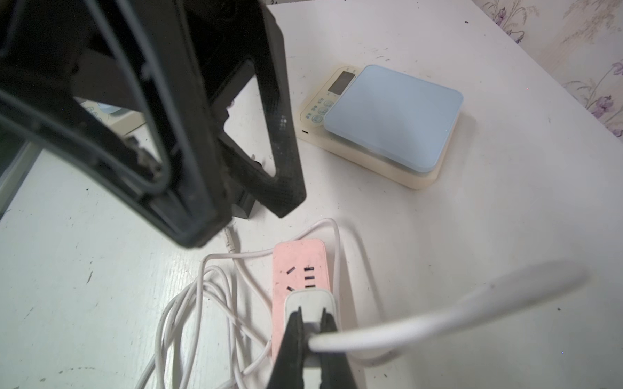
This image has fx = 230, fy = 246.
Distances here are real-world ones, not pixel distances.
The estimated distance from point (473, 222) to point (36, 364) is 15.2 in.
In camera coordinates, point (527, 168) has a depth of 10.0 in.
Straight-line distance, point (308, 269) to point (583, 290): 8.9 in.
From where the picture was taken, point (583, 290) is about 7.6 in away.
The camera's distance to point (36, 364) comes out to 7.1 in.
